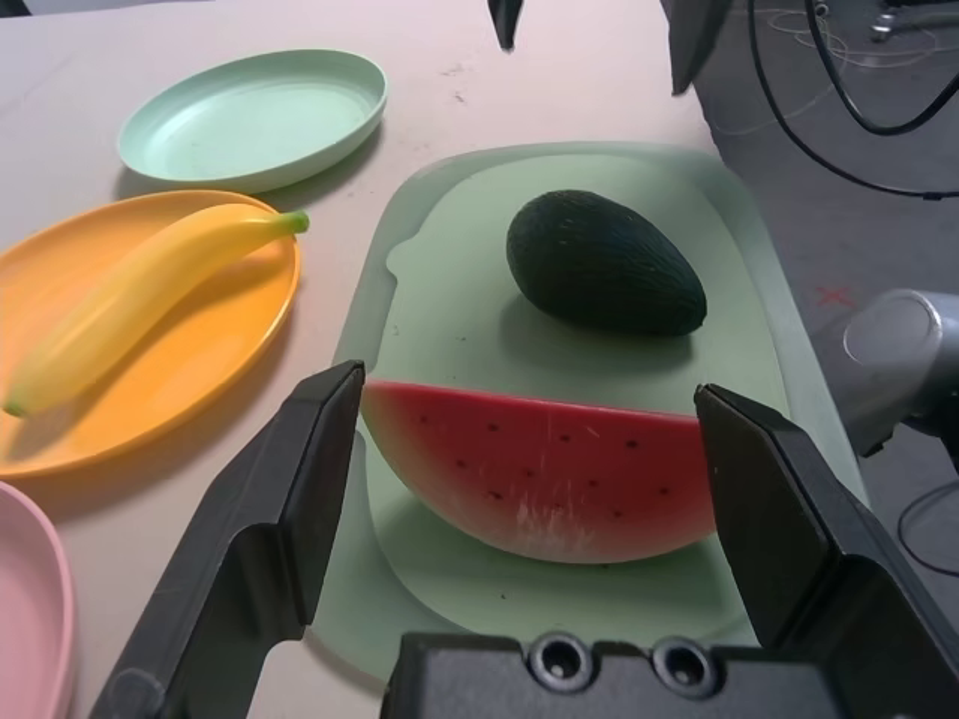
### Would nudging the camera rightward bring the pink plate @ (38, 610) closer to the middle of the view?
no

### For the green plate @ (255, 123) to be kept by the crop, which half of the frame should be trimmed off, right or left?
right

